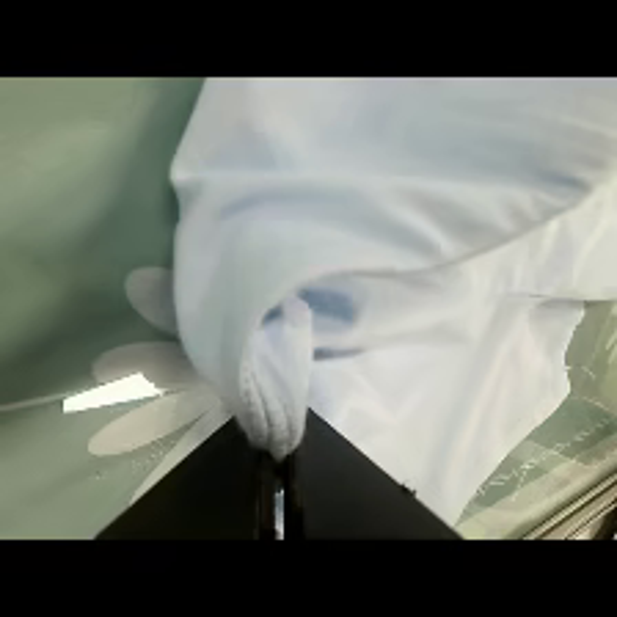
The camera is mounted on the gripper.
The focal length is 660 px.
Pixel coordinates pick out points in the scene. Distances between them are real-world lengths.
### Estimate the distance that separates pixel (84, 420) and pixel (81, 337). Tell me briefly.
Around 0.022 m, point to point.

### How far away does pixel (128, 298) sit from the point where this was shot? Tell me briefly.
Estimated at 0.149 m.

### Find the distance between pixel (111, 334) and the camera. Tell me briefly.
The depth is 0.151 m.

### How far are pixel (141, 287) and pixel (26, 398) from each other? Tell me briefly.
Looks like 0.035 m.

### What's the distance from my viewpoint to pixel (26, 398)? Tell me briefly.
That's 0.144 m.

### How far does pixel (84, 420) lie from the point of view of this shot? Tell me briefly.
Roughly 0.156 m.

